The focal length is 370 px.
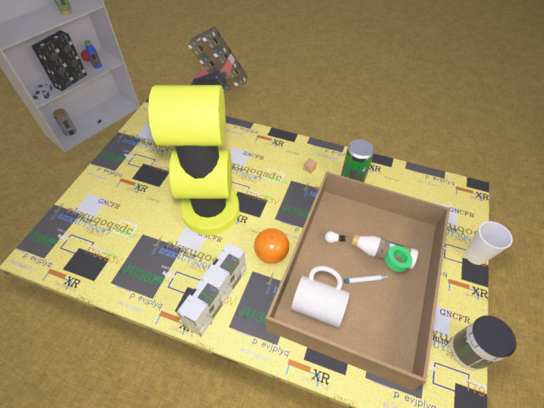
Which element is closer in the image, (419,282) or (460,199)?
(419,282)

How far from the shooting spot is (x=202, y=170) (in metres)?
0.745

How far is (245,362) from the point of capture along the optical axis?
28.43 inches

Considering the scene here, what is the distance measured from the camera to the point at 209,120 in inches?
24.89

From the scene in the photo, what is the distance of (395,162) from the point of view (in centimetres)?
104.1

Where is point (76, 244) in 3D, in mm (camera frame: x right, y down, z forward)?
(-465, 96, 874)

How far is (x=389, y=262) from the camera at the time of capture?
778mm

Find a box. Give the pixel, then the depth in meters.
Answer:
[213, 290], 0.715 meters

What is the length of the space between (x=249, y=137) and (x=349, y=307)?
57.2cm

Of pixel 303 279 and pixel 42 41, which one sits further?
pixel 42 41

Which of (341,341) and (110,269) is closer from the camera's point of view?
(341,341)

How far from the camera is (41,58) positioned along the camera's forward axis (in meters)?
1.698

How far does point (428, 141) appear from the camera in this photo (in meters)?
2.090

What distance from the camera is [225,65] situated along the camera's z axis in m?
1.031

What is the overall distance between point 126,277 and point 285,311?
14.37 inches

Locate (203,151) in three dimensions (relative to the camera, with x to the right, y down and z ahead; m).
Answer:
(-0.132, -0.100, 0.708)

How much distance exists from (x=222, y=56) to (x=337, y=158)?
1.452 feet

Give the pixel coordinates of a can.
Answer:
[358, 160]

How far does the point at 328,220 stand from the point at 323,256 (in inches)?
4.06
